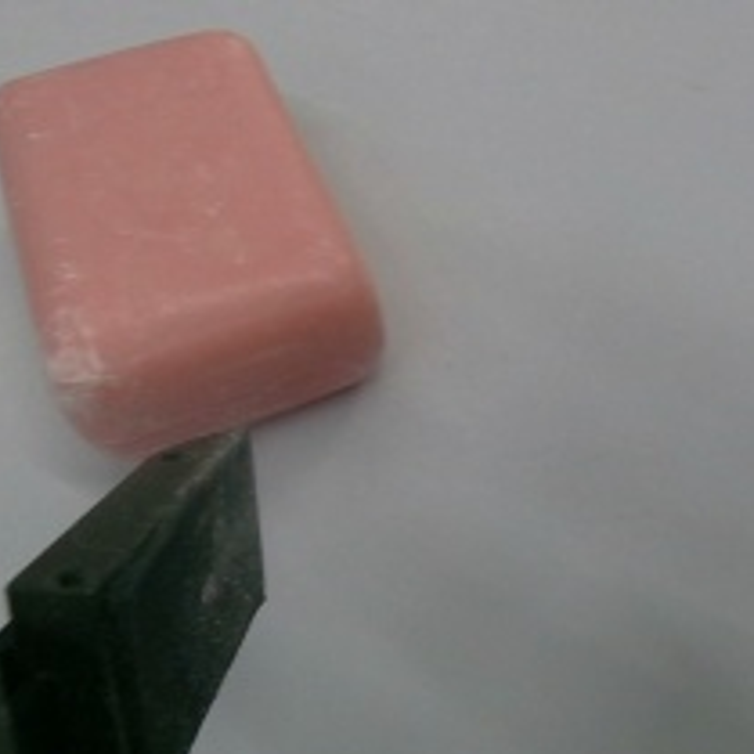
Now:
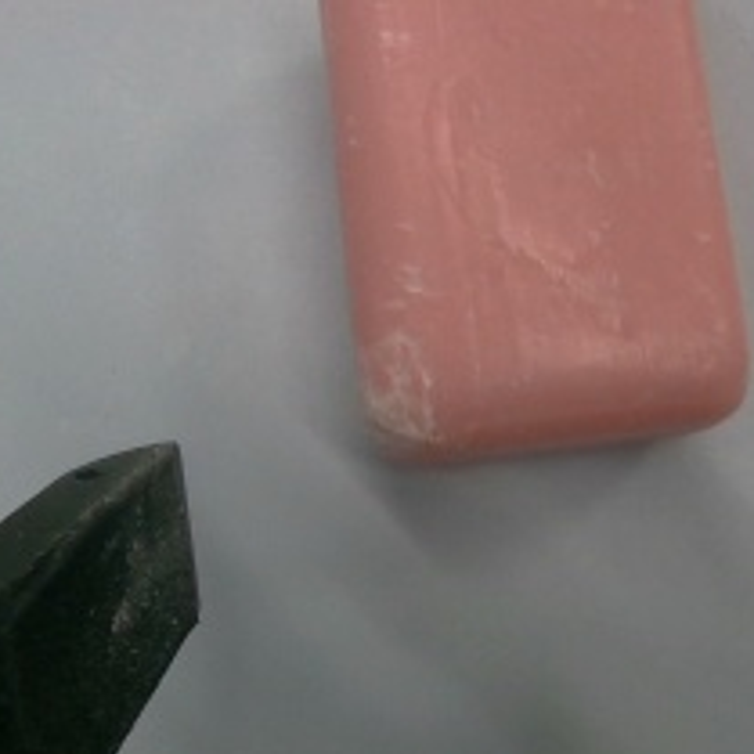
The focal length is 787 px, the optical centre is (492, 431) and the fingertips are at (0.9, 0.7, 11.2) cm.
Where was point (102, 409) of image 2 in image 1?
out of view
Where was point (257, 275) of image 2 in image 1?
out of view
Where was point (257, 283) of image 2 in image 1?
out of view
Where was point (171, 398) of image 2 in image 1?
out of view
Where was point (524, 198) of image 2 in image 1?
[150, 202]
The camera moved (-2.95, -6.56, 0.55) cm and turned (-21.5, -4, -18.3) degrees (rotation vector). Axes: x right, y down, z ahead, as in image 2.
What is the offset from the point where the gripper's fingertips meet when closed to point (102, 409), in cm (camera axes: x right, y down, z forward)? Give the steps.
Match in image 1: out of view, so can't triangulate
Depth by eye ≈ 12.2 cm
Right of the camera = (x − centre x) × depth / focal length = (102 − 492) × 12.2 / 787 = -6.0 cm
Down from the camera = (y − centre y) × depth / focal length = (409 − 431) × 12.2 / 787 = -0.3 cm
From the fingertips = (right, down, depth) − fingertips = (-6.0, -0.3, 12.2) − (0.9, 0.7, 11.2) = (-6.9, -1.0, 1.0) cm
Would closing now pinch that exact spot? no
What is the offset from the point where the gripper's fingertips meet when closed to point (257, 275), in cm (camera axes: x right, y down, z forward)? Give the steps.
Match in image 1: out of view, so can't triangulate
Depth by eye ≈ 12.5 cm
Right of the camera = (x − centre x) × depth / focal length = (257 − 492) × 12.5 / 787 = -3.7 cm
Down from the camera = (y − centre y) × depth / focal length = (275 − 431) × 12.5 / 787 = -2.5 cm
From the fingertips = (right, down, depth) − fingertips = (-3.7, -2.5, 12.5) − (0.9, 0.7, 11.2) = (-4.6, -3.2, 1.3) cm
Would closing now pinch that exact spot? no
